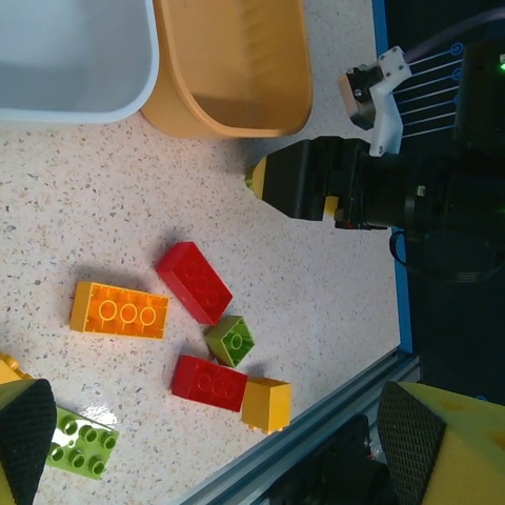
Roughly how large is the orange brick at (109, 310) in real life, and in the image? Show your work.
Physical size ≈ 6.6 cm
Edge pixels: (73, 305), (167, 318)
Apparent size = sqrt((167 - 73)^2 + (318 - 305)^2) = 95 px
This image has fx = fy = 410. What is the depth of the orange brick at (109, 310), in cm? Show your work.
Depth = focal length * physical size / apparent size = 410 * 6.6 / 95 = 28.5 cm
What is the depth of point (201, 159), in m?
0.355
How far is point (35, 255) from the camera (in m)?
0.254
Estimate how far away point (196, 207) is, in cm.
34.9
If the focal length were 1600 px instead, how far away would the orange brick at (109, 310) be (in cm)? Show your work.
Depth = focal length * physical size / apparent size = 1600 * 6.6 / 95 = 111.2 cm
